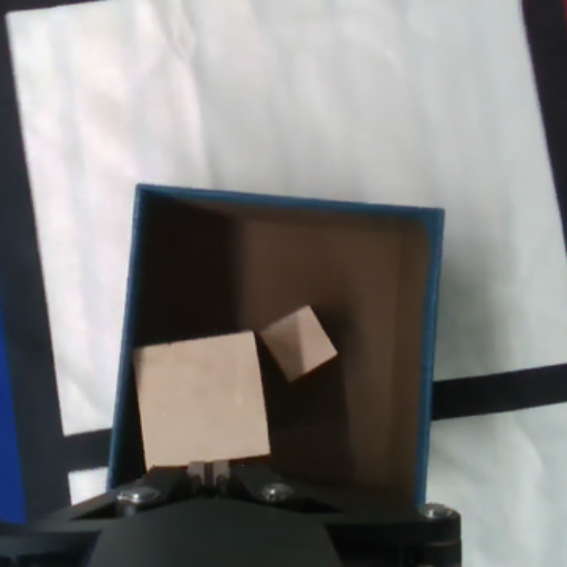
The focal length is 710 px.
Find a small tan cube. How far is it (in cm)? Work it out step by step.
Location: (296, 339)
Edges: (283, 318), (313, 368)
Apparent size = sqrt((313 - 283)**2 + (368 - 318)**2) = 58 px
Actual size ~ 3.0 cm
Distance = focal length * actual size / apparent size = 710 * 3.0 / 58 = 36.7 cm
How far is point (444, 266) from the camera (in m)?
0.405
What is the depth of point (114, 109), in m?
0.410
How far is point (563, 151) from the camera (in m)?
0.408
